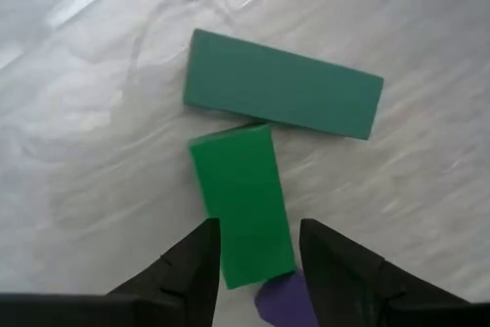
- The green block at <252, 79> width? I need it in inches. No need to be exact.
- Approximately 1 inch.
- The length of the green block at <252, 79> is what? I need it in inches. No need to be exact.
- 3 inches end to end.
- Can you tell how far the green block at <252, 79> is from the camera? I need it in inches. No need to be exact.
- Around 5 inches.
